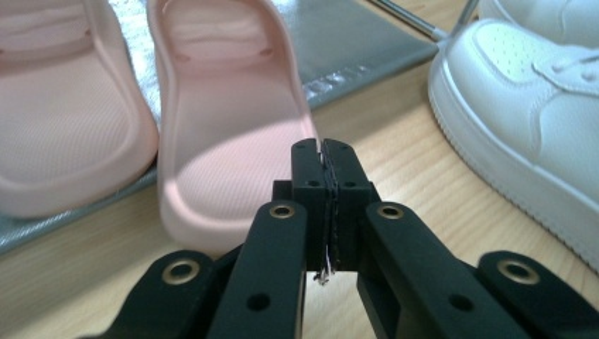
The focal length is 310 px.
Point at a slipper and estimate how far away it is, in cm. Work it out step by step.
Position in the image: (236, 110)
Edge pixels: (162, 129), (311, 120)
Size in the image = √((311 − 162)² + (129 − 120)²) = 149 px
Physical size ≈ 8.5 cm
Depth = focal length × physical size ÷ size in the image = 310 × 8.5 ÷ 149 = 17.7 cm
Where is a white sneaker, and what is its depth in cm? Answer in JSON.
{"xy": [514, 82], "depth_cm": 19.5}
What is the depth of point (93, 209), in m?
0.173
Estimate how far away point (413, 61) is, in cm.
28.9
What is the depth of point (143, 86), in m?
0.241
